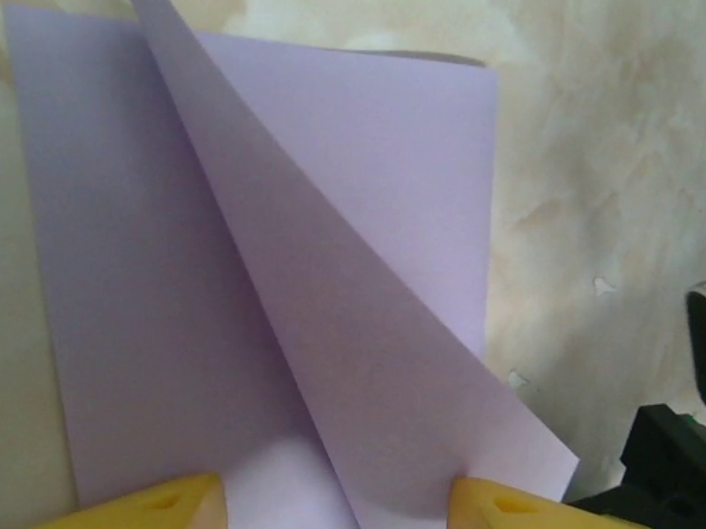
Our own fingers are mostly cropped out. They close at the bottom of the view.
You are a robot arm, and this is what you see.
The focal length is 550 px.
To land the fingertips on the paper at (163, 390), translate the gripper 28 millimeters to the left, 21 millimeters up and 4 millimeters forward.
